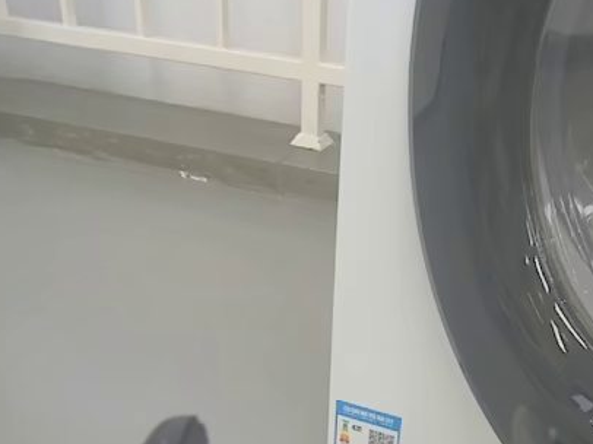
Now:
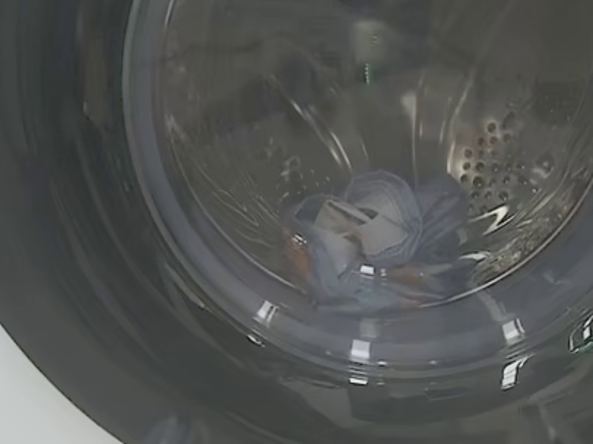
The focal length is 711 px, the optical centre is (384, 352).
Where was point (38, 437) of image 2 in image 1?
[403, 301]
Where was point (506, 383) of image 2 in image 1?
out of view
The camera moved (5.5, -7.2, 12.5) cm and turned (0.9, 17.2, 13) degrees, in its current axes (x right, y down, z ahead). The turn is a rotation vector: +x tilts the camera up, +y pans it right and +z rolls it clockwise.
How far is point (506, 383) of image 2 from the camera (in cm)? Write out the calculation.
Match in image 1: out of view, so can't triangulate
Depth ≈ 43.8 cm
